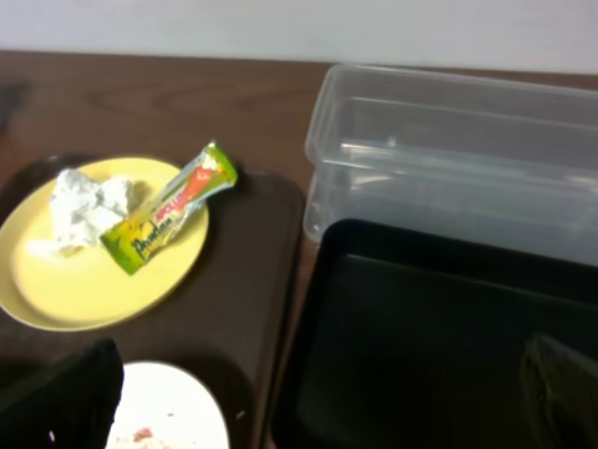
camera range to the green-and-orange snack wrapper near (x=146, y=231): 359 millimetres.
forward reach from the gripper tips to the yellow plate near (x=74, y=293): 210 millimetres.
lateral correction for the yellow plate near (x=74, y=293): Left.
sideways alignment to the green-and-orange snack wrapper near (x=146, y=231): Left 150 millimetres.
